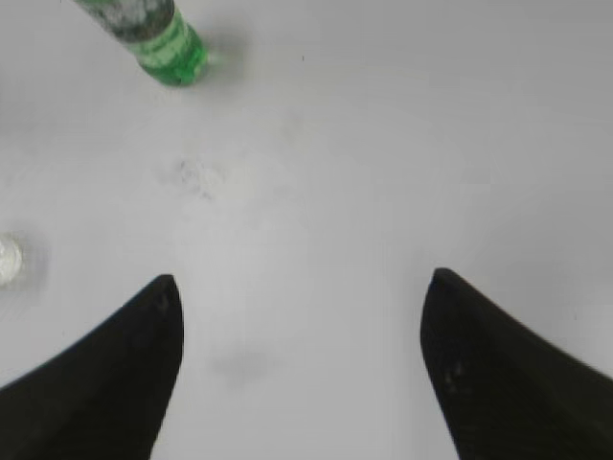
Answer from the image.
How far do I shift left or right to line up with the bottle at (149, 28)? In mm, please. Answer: 111mm to the left.
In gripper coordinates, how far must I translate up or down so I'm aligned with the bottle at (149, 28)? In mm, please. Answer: 52mm up.
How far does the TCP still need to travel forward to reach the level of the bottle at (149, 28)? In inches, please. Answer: Approximately 11.3in.
